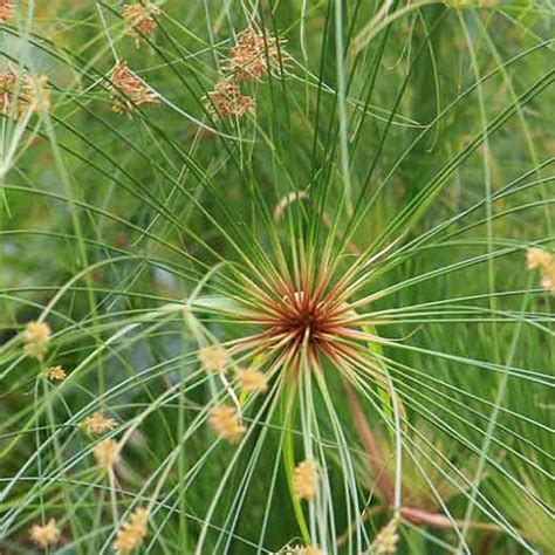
The width across the dried brown floret at (x=254, y=55) works out to twenty-five millimetres.
